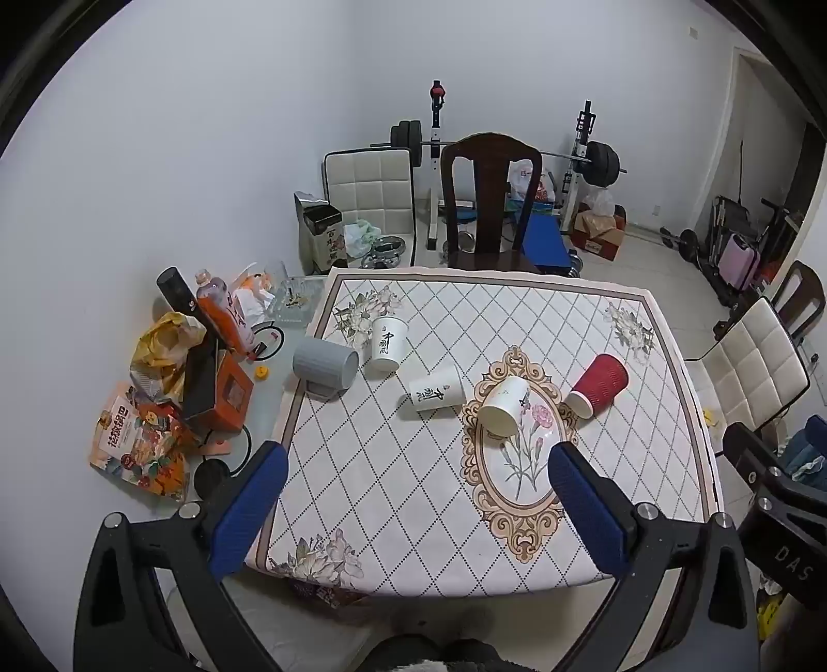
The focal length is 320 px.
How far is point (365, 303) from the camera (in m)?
0.742
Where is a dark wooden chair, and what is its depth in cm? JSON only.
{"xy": [491, 202], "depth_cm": 121.7}
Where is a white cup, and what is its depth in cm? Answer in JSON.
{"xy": [504, 406], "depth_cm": 49.0}
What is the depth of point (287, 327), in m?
0.716
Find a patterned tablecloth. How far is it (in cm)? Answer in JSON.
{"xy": [517, 321], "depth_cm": 69.2}
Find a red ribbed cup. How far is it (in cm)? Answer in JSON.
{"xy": [596, 385], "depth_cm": 50.6}
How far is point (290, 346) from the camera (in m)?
0.682
